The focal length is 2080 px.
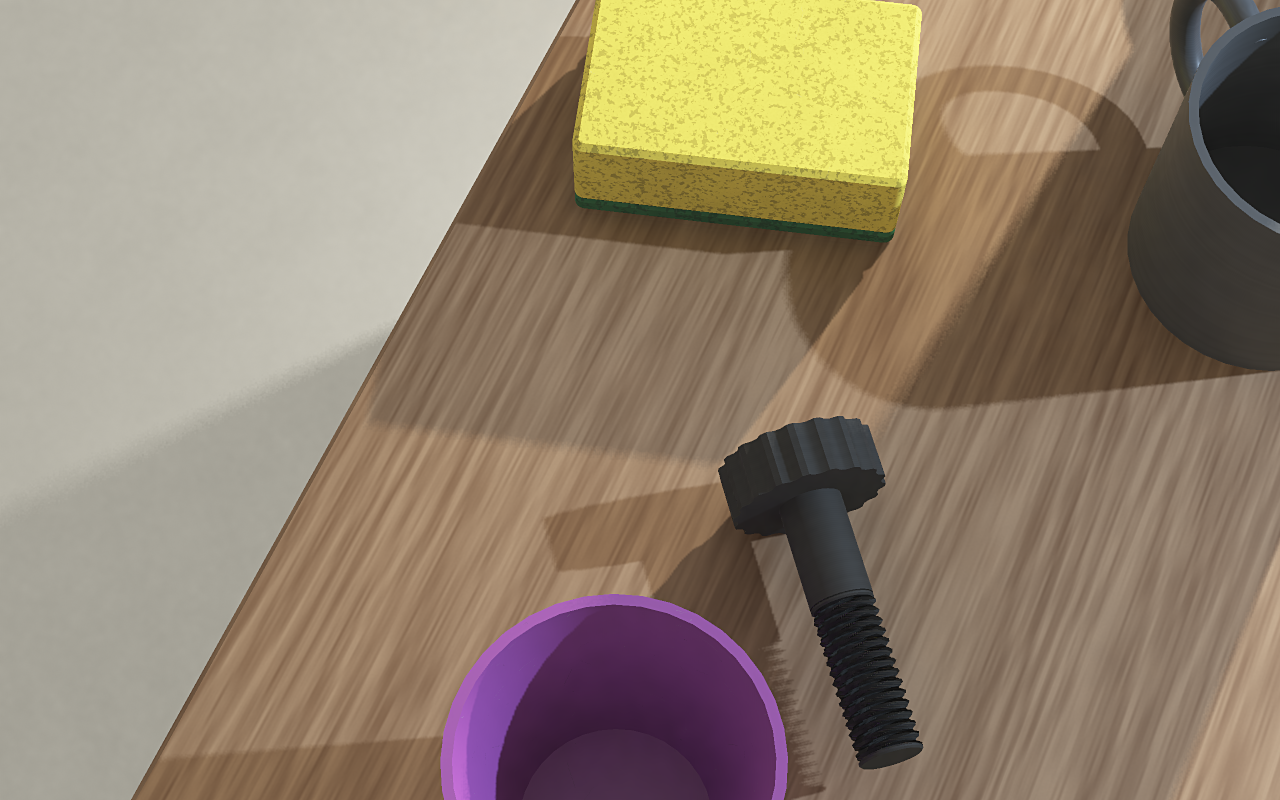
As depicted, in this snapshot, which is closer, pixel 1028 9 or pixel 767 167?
pixel 767 167

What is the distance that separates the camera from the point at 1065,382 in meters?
0.67

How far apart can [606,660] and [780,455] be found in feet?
0.27

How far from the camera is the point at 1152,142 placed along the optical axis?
705 millimetres

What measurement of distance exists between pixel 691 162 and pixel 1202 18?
0.661 feet

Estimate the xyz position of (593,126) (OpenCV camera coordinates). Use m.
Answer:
(-0.015, -0.087, 0.660)

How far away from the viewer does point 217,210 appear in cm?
168.5

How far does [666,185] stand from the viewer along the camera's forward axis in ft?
2.20

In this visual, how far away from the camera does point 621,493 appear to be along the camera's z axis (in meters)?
0.65

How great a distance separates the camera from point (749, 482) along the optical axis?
2.004ft

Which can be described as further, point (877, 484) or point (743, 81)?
point (743, 81)

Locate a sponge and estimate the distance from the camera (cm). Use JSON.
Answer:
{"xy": [750, 113], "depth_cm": 66.2}

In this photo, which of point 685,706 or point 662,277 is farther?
point 662,277

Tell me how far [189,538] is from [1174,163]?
1.08 metres

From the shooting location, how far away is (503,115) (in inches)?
67.83

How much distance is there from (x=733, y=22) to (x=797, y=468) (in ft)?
0.53

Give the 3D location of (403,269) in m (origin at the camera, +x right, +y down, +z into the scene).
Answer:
(-0.190, -0.105, 1.664)

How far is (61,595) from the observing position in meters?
1.55
